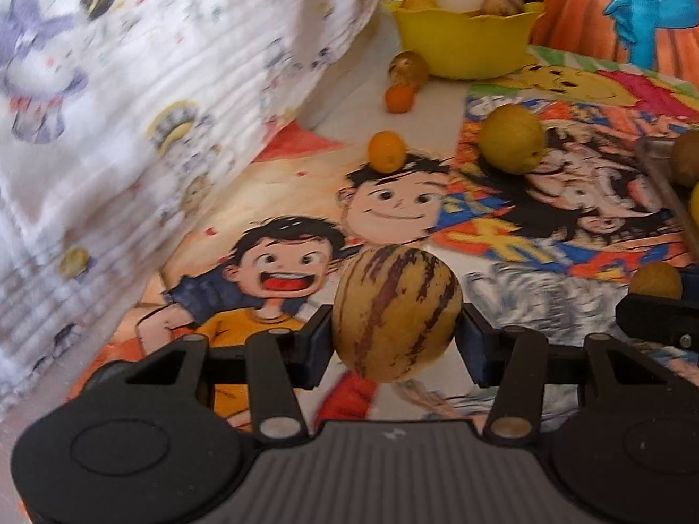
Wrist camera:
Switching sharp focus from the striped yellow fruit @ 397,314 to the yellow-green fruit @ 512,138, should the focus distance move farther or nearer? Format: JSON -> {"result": "farther"}
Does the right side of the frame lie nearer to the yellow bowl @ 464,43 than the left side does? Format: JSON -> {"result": "yes"}
